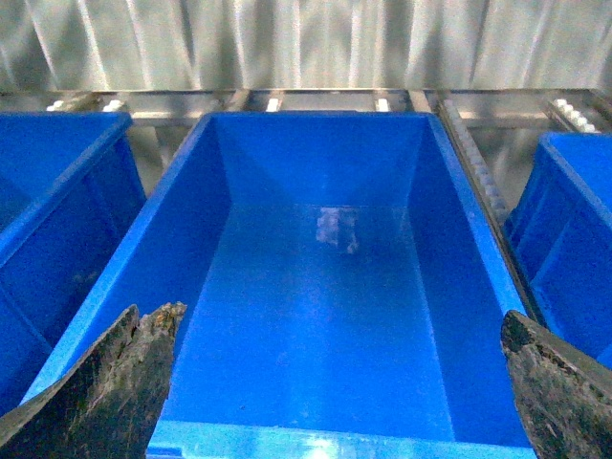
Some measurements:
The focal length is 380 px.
How far is the spot at x=484, y=304 from me, looking through this camera? about 33.7 cm
Distance between the box located at x=335, y=443 and the spot at x=484, y=304 please about 19.2 cm
Judging from the image, how far is the spot at x=240, y=140 from the spot at x=380, y=185? about 24.5 cm
Work out how far the box located at x=335, y=443 is from the camera's viewpoint. about 22.1 cm
From the camera, how far is the spot at x=380, y=185? about 65.3 cm
